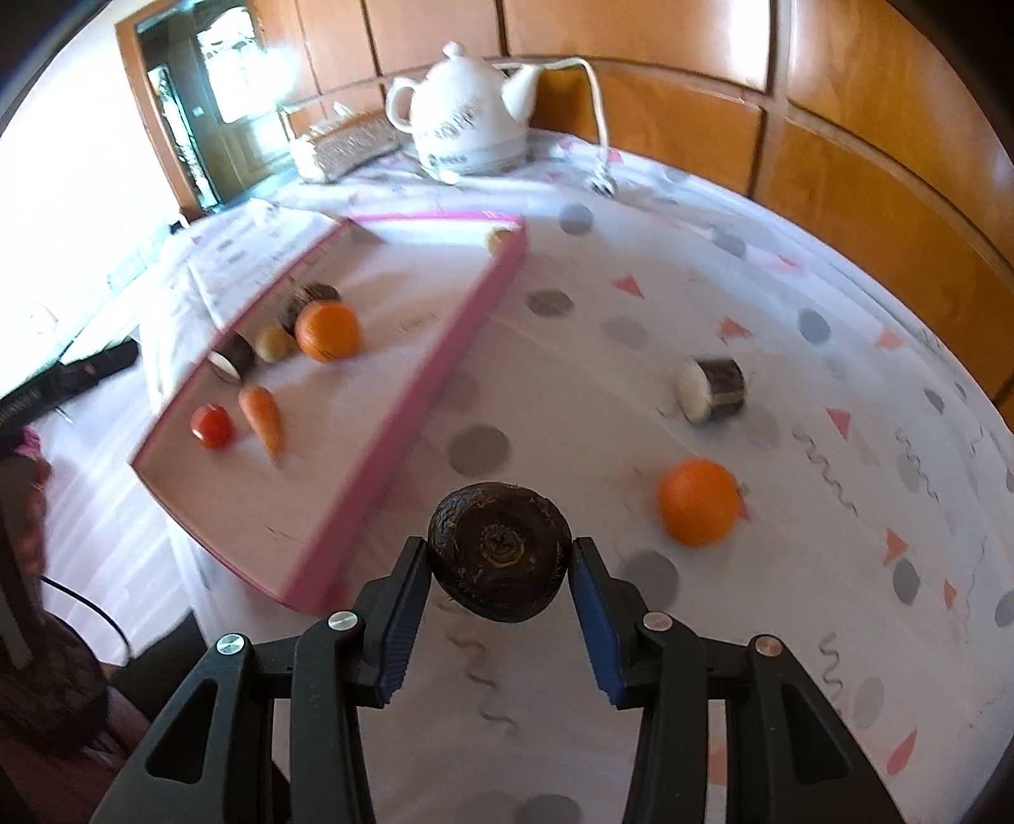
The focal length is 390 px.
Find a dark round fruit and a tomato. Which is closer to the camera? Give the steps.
Dark round fruit: at (499, 558), depth: about 10.5 cm
Tomato: at (213, 426), depth: about 19.5 cm
Comparison: 10.5 < 19.5
Closer to the camera: dark round fruit
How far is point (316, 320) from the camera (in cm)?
20.6
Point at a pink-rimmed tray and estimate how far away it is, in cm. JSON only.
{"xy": [444, 355], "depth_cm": 20.4}
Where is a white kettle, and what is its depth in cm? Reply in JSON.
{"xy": [469, 118], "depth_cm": 33.4}
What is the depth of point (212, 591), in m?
0.169
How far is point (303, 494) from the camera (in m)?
0.186
